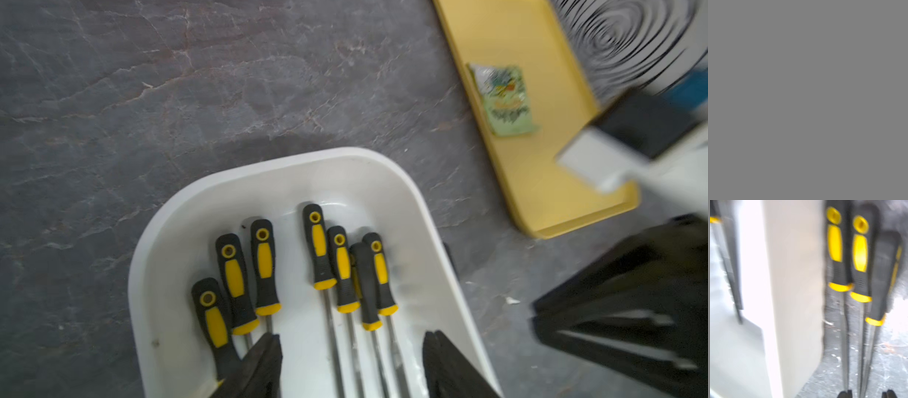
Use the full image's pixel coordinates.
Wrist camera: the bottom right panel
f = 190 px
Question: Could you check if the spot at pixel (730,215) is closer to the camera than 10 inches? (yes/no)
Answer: yes

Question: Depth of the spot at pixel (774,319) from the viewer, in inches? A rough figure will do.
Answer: approximately 4 inches

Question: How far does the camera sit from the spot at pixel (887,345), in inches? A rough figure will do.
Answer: approximately 6 inches

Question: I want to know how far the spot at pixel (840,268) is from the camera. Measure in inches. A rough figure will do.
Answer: approximately 5 inches

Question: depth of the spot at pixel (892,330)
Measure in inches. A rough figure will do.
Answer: approximately 5 inches

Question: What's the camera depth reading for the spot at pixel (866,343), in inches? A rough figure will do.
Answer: approximately 6 inches

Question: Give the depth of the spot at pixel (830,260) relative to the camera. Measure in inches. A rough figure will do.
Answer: approximately 6 inches

